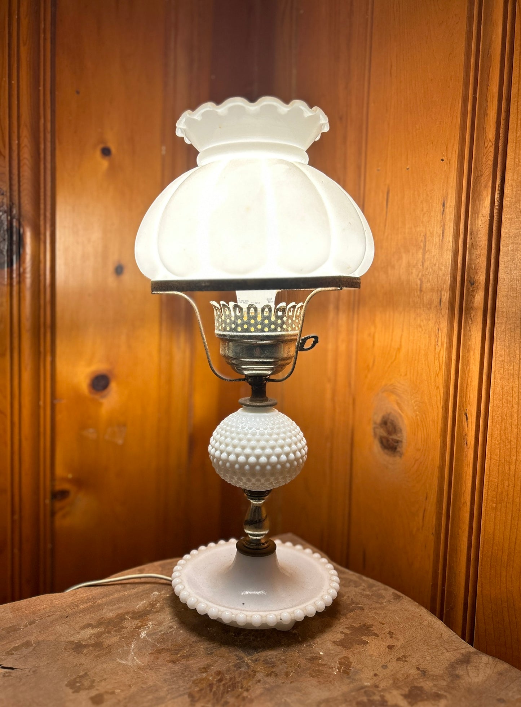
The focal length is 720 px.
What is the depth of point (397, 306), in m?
0.821
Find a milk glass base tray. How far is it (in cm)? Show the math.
Location: (255, 584)
Edges: (172, 582), (339, 587)
Apparent size = √((339 − 172)² + (587 − 582)²) = 167 px
Physical size ≈ 15.9 cm
Depth = focal length × physical size / apparent size = 720 × 15.9 / 167 = 68.6 cm
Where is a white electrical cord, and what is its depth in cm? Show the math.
Location: (119, 580)
Edges: (64, 590), (170, 577)
Apparent size = √((170 − 64)² + (590 − 577)²) = 107 px
Physical size ≈ 11.0 cm
Depth = focal length × physical size / apparent size = 720 × 11.0 / 107 = 74.0 cm
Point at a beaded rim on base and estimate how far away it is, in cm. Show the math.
Location: (251, 616)
Edges: (175, 592), (336, 596)
Apparent size = √((336 − 175)² + (596 − 592)²) = 161 px
Physical size ≈ 14.6 cm
Depth = focal length × physical size / apparent size = 720 × 14.6 / 161 = 65.3 cm
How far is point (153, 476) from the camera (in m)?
1.013
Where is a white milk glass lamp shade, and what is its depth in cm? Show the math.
Location: (252, 205)
Edges: (144, 217), (348, 194)
Apparent size = √((348 − 144)² + (217 − 194)²) = 205 px
Physical size ≈ 17.2 cm
Depth = focal length × physical size / apparent size = 720 × 17.2 / 205 = 60.4 cm
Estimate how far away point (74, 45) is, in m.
0.875
